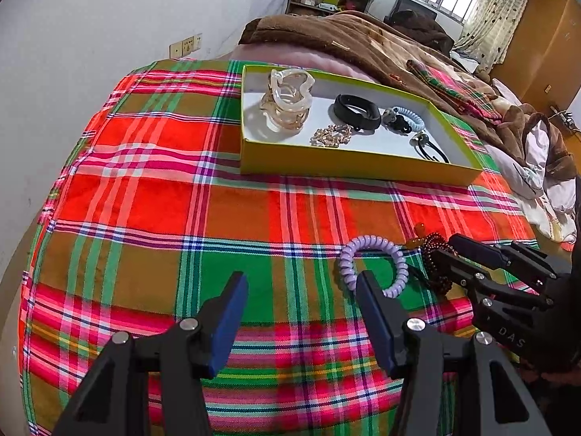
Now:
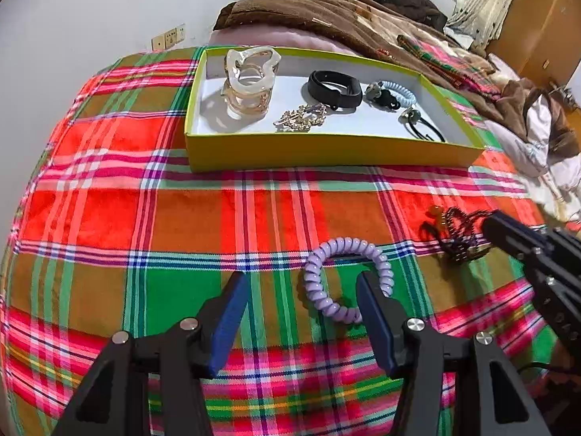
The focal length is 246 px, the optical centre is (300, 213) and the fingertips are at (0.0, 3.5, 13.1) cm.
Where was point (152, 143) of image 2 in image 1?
[199, 144]
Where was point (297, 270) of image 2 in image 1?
[332, 259]
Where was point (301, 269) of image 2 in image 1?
[336, 258]
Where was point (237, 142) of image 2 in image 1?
[282, 151]
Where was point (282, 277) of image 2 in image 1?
[321, 264]
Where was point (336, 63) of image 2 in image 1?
[358, 89]
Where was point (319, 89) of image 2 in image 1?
[345, 111]
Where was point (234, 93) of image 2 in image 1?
[277, 109]
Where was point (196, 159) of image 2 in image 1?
[248, 162]
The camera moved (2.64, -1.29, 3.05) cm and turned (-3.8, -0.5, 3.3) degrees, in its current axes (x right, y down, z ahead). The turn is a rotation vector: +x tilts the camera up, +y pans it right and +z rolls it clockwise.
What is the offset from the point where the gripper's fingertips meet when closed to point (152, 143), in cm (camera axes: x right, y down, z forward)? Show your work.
Same point in image 1: (199, 144)
Lens distortion: too large to triangulate
Depth by eye: about 16.0 cm
Right of the camera: about -11.5 cm
Down from the camera: about -5.4 cm
From the fingertips = (right, down, depth) - fingertips = (-11.5, -5.4, 16.0) - (0.0, 3.5, 13.1) = (-11.5, -8.9, 2.9) cm
Between the fingers? no
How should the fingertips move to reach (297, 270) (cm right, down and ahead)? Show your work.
Same point in image 1: (332, 259)
Lens distortion: small
With the camera's turn undone = (332, 259) rotated by (3.8, 0.5, -3.3) degrees = (336, 240)
Shift in x = 336 - 297 = 39 px
Pixels from centre = 336 - 300 = 36 px
Depth = (focal length * move right - pixels from centre * move ahead) / shift = (246 * 2.64 - 36 * 3.05) / 39 = (649.44 - 109.8) / 39 = 539.64 / 39 = 13.8 cm
Right of the camera = (x - centre x) * depth / focal length = (297 - 300) * 13.8 / 246 = -0.2 cm
Down from the camera = (y - centre y) * depth / focal length = (270 - 213) * 13.8 / 246 = 3.2 cm
From the fingertips = (right, down, depth) - fingertips = (-0.2, 3.2, 13.8) - (0.0, 3.5, 13.1) = (-0.2, -0.3, 0.7) cm
Between the fingers? maybe
